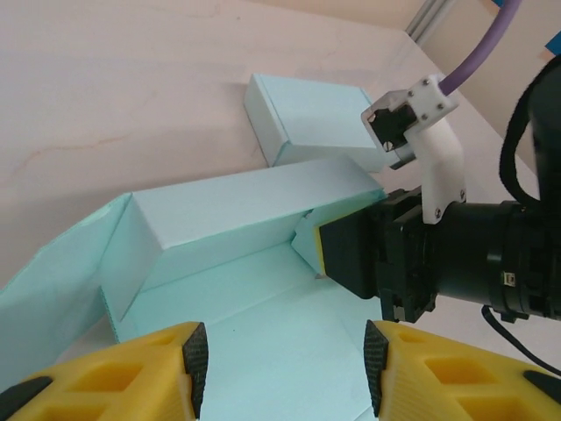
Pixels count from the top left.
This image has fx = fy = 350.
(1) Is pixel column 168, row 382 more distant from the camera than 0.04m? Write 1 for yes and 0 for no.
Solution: 1
